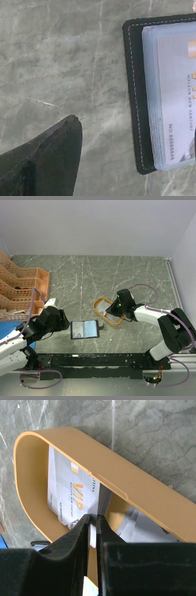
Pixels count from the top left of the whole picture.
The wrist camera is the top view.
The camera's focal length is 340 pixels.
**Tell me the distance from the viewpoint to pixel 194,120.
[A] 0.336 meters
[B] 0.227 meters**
[B] 0.227 meters

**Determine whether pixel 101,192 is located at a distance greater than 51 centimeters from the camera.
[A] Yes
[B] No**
[B] No

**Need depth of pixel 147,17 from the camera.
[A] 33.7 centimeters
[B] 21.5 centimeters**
[B] 21.5 centimeters

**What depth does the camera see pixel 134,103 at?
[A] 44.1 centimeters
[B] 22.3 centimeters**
[B] 22.3 centimeters

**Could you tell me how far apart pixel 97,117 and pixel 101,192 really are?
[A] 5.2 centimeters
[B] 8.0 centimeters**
[A] 5.2 centimeters

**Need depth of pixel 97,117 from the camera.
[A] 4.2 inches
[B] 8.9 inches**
[B] 8.9 inches

